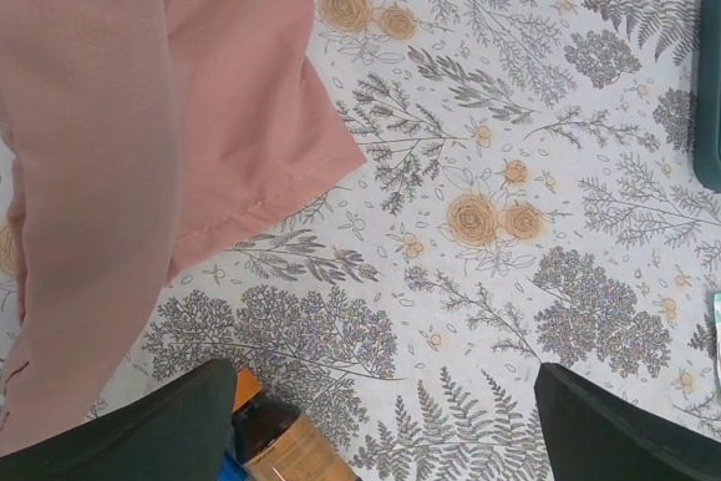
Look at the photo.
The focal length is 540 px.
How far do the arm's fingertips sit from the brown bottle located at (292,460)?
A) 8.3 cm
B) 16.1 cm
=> B
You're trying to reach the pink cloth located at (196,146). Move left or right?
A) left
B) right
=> A
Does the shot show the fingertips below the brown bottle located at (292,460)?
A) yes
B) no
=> B
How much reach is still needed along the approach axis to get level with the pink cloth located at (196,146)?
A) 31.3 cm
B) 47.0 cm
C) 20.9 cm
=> C
